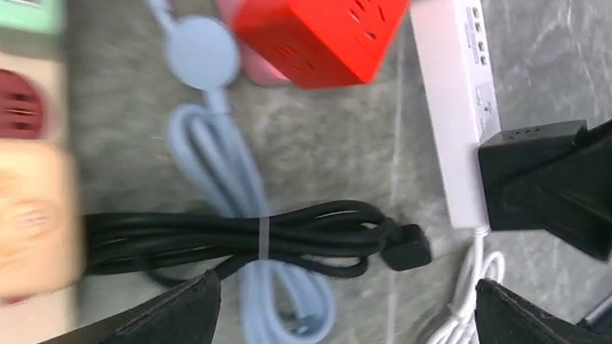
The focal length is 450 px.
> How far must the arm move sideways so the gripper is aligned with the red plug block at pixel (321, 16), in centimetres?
1.5cm to the left
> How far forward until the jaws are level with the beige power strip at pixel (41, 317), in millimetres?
roughly 21mm
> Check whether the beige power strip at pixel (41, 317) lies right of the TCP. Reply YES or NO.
NO
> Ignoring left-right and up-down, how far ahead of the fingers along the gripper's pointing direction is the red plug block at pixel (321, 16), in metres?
roughly 0.128m
